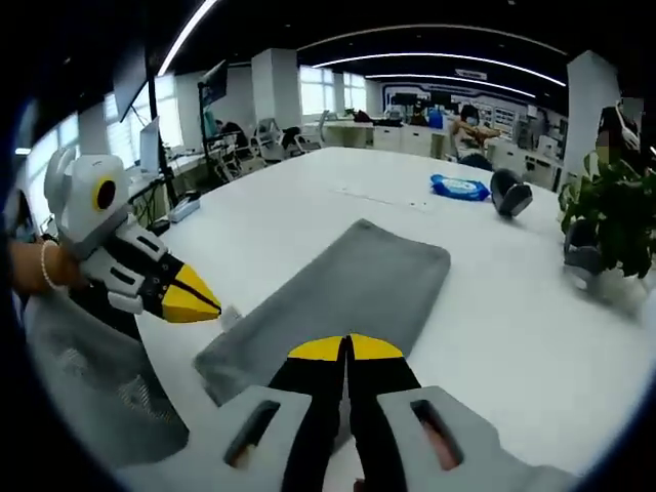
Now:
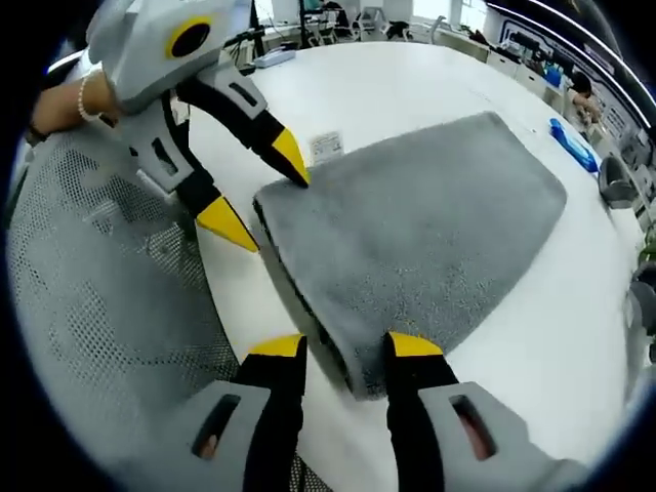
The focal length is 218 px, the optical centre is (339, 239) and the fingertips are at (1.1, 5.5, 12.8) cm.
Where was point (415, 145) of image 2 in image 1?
[301, 284]
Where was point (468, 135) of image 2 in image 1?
[346, 252]
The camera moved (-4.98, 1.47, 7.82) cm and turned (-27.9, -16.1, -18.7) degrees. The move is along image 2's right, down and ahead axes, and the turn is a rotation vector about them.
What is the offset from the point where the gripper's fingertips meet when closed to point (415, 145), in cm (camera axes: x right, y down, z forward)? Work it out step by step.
Same point in image 1: (301, 284)
Lens distortion: too large to triangulate
Depth ~ 20.0 cm
Right of the camera ~ 7.8 cm
Down from the camera ~ -9.7 cm
Offset = (right, down, depth) - fingertips = (7.8, -9.7, 20.0) - (1.1, 5.5, 12.8) = (6.7, -15.2, 7.2) cm
Between the fingers? no
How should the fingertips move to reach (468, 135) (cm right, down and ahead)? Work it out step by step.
Same point in image 1: (346, 252)
Lens distortion: too large to triangulate
Depth ~ 21.3 cm
Right of the camera ~ 16.1 cm
Down from the camera ~ -12.9 cm
Offset = (right, down, depth) - fingertips = (16.1, -12.9, 21.3) - (1.1, 5.5, 12.8) = (15.0, -18.4, 8.5) cm
Between the fingers? no
